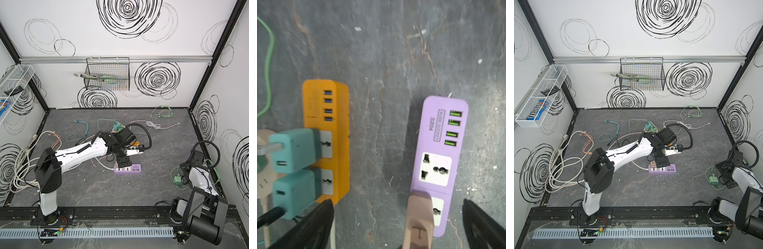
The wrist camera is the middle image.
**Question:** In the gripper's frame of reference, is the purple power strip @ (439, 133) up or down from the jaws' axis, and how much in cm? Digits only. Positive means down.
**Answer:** -1.0

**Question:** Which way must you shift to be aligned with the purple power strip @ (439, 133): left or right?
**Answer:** right

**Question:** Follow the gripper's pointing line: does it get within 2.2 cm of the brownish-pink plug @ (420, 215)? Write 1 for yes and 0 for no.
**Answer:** 0

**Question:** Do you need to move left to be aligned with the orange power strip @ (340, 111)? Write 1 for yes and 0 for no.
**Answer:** 1

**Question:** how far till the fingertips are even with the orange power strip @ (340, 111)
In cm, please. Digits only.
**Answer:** 11.3

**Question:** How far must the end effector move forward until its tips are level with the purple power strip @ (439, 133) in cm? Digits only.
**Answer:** 7.5

